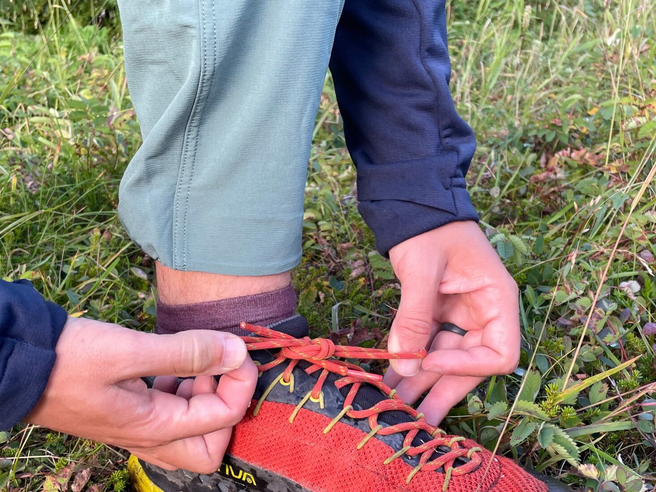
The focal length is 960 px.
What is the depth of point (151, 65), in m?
0.532
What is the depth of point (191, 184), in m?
0.551
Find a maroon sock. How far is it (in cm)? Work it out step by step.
Pixel: (236, 314)
Endpoints: (157, 317), (301, 316)
Size in the image = √((301 − 157)² + (317 − 316)²) = 144 px
True size ≈ 8.8 cm
Distance = focal length × true size / size in the image = 960 × 8.8 / 144 = 58.7 cm
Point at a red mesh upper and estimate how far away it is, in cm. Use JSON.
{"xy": [378, 477], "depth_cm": 57.3}
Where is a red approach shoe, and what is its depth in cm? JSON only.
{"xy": [377, 479], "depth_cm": 57.2}
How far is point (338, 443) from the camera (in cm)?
58.3
